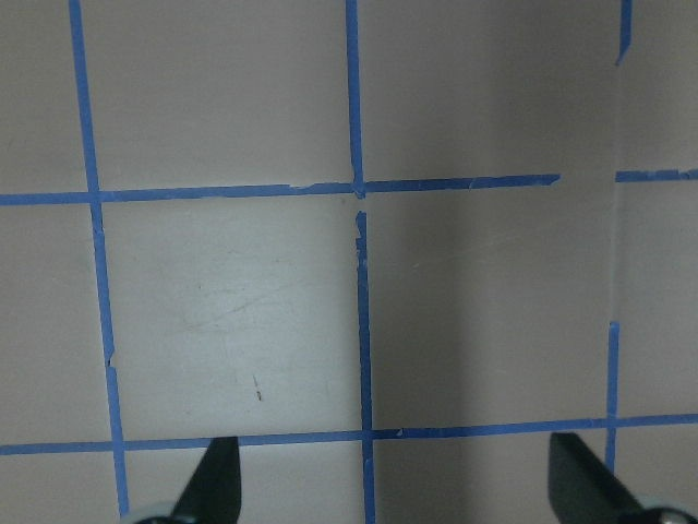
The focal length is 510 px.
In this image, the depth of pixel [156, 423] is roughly 486 millimetres.
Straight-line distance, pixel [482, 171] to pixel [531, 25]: 133 millimetres.
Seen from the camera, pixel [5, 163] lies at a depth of 450 millimetres.
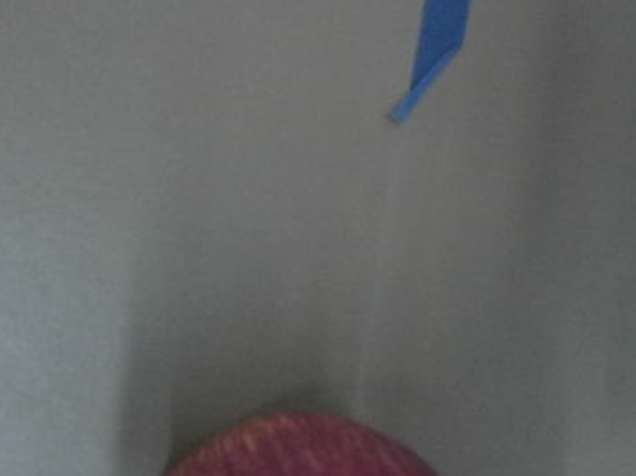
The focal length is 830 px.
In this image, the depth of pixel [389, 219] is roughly 181 millimetres.
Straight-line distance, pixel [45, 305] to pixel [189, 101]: 53 millimetres.
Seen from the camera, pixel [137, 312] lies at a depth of 176 millimetres.
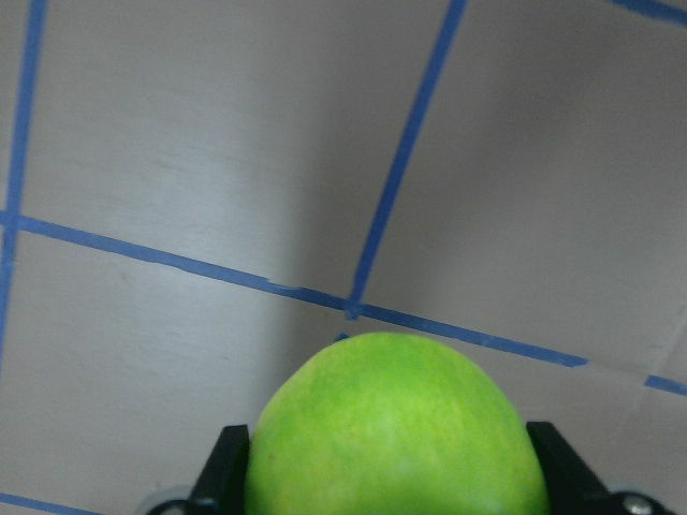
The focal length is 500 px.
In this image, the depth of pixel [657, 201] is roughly 339 millimetres.
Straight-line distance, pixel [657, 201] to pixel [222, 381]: 334 millimetres.
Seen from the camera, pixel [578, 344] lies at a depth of 371 millimetres.
